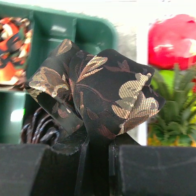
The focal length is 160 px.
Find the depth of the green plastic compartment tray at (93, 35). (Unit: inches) Around 10.6 inches.
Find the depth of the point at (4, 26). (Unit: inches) Around 9.1 inches.
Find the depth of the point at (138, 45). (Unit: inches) Around 8.7 inches.
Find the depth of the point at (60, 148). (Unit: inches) Around 2.8 inches.
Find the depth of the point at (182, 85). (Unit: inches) Around 7.8 inches.
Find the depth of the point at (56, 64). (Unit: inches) Around 4.1 inches.
